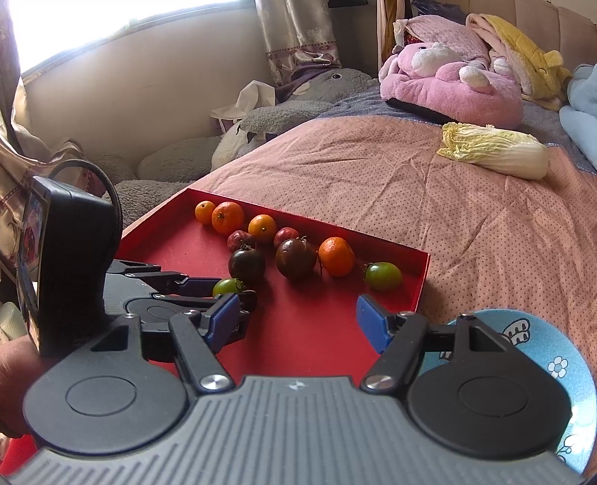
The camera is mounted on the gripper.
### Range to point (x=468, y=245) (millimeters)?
284 millimeters from the camera.

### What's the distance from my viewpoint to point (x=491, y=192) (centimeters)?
Point (x=491, y=192) sits about 33.8 centimeters away.

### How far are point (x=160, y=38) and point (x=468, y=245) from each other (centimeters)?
Just about 137.4 centimeters.

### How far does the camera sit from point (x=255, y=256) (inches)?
10.5 inches.

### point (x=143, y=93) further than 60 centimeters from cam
yes

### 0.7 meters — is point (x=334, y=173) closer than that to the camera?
yes

